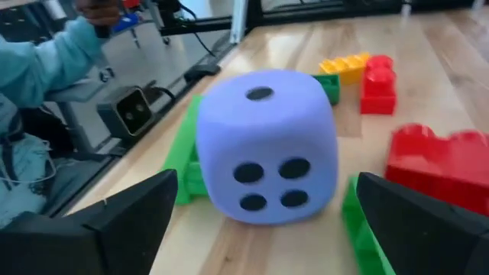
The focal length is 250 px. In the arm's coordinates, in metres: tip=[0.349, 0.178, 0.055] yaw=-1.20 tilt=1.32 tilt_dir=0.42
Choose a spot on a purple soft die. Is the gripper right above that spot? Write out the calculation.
Purple soft die: at (263, 145)
Going straight down, the gripper lands at: (283, 261)
Gap right in the picture ≈ -0.001 m
Gap up in the picture ≈ 0.024 m
Picture right, in the arm's axes = (cos(yaw), sin(yaw)) = (cos(-1.20), sin(-1.20)) = (0.362, -0.932)
Picture up, in the arm's axes = (-sin(yaw), cos(yaw)) = (0.932, 0.362)
Move = gap right * picture right + gap up * picture up = -0.001 * (0.362, -0.932) + 0.024 * (0.932, 0.362) = (0.022, 0.010) m
New position = tip + move = (0.349, 0.178) + (0.022, 0.010) = (0.371, 0.188) m
Length of the move = sqrt(0.022^2 + 0.010^2) = 0.024 m
Lined up (within 0.02 m)? 0.024 >= 0.02, so no
